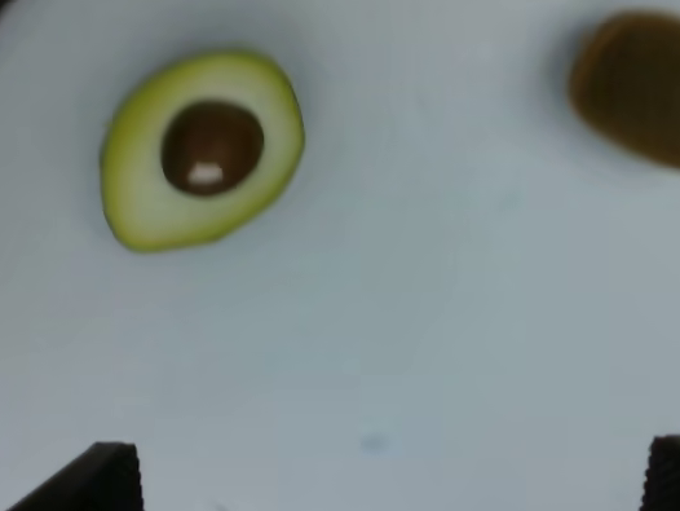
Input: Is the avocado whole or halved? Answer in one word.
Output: Halved
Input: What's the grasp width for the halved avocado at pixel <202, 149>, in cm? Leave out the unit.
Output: 7.4
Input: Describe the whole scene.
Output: A halved avocado with its pit still in lies cut side up on a plain, pale surface. A rounded brown object is partly cut off by the right edge of the picture. Dark tips, probably the gripper's fingers, poke in at the two bottom corners.
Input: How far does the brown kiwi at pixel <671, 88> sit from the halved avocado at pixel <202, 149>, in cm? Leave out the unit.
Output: 17.6
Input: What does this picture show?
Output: It shows a pale surface seen from above, with a piece of green fruit and a rounded brown object on it.
